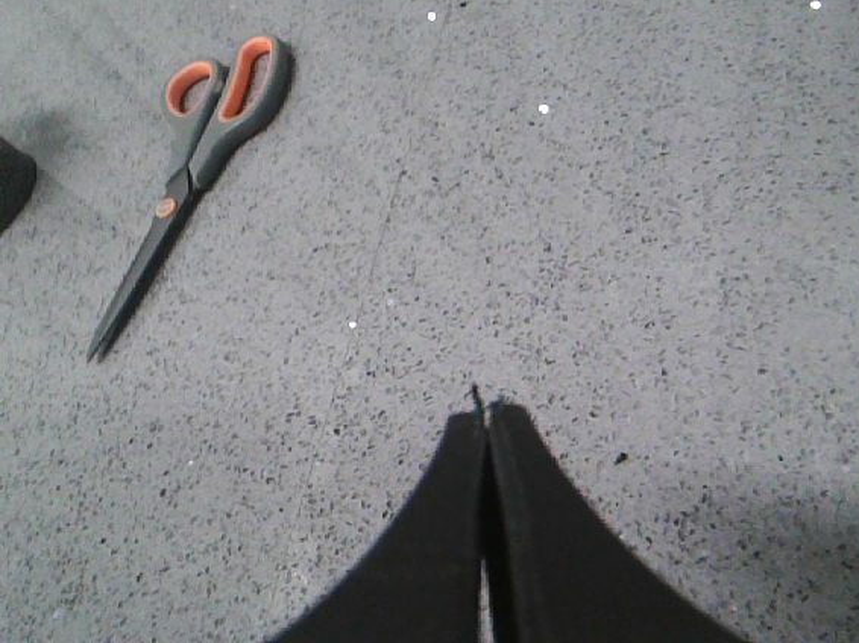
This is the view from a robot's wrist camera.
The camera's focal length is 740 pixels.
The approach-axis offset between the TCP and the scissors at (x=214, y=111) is 0.30m.
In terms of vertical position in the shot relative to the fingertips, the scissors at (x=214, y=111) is further up.
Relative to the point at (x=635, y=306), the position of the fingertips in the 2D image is lower.
